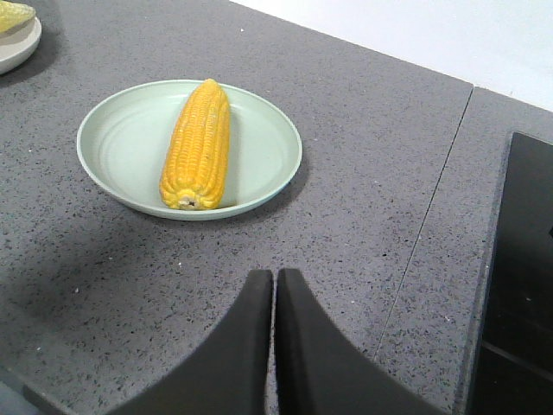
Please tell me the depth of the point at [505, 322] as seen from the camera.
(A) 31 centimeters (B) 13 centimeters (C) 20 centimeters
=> A
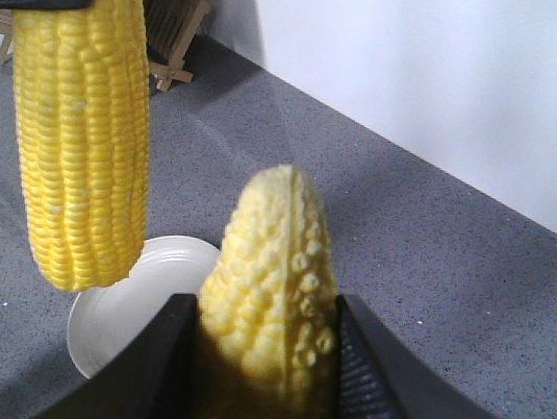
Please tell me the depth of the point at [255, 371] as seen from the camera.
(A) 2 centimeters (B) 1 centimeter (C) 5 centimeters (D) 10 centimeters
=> D
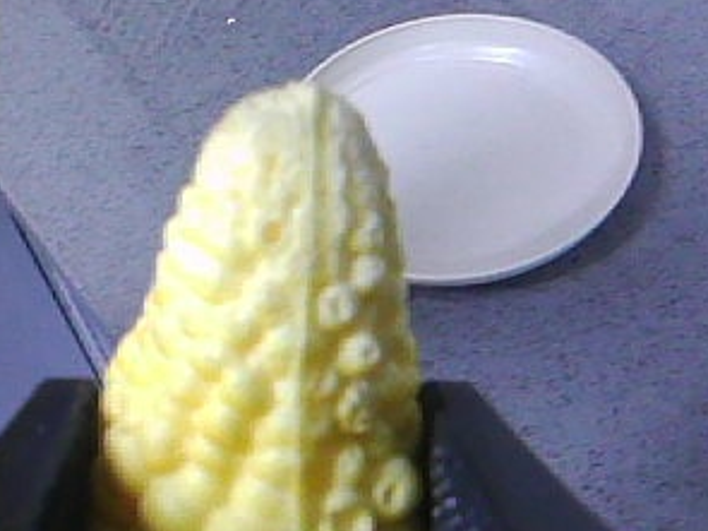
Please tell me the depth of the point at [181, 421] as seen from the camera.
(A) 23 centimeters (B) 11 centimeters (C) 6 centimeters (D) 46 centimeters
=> B
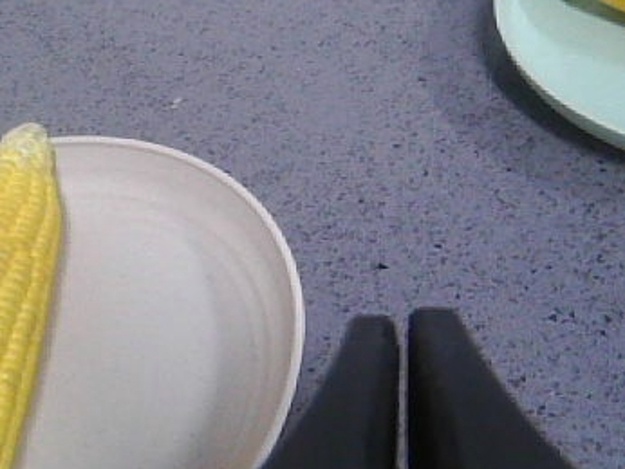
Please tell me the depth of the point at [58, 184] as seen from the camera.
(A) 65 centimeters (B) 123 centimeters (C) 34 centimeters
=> C
